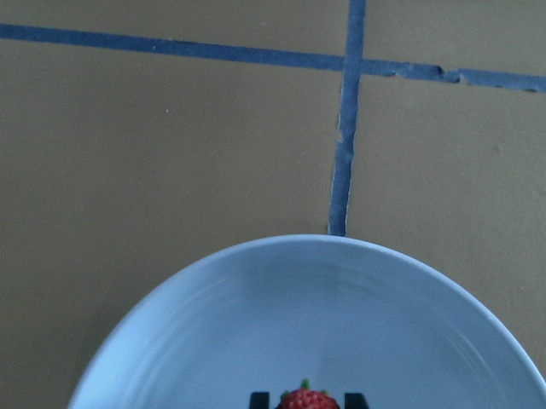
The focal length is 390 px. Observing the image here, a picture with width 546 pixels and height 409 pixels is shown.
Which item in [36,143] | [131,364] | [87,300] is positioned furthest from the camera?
[36,143]

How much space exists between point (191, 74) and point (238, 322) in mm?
143

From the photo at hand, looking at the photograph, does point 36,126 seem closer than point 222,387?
No

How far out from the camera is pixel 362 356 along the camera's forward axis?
0.19 meters

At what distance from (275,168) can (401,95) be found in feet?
0.27

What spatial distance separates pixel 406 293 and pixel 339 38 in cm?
14.9

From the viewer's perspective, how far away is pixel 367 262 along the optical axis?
18.8 centimetres

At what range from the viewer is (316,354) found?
193 mm

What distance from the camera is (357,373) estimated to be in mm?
190

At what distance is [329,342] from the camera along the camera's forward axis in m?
0.19

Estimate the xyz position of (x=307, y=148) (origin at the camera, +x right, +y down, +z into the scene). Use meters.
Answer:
(0.018, -0.030, 0.218)

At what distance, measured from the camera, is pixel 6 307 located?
0.20 m

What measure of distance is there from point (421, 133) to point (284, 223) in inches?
3.55

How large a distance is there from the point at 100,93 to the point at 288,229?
136mm

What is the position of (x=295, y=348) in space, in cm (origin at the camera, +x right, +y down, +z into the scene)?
(1.1, 7.2, 19.3)

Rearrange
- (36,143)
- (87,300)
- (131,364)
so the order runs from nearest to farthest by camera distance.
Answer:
(131,364) → (87,300) → (36,143)

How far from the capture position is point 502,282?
0.648 feet

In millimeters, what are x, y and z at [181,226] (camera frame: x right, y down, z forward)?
(-49, 12, 210)

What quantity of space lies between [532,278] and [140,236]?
202 mm

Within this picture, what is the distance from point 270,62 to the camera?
9.09 inches

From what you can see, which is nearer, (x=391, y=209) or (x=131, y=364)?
(x=131, y=364)

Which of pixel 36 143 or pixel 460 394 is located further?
pixel 36 143

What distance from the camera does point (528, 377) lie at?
173mm
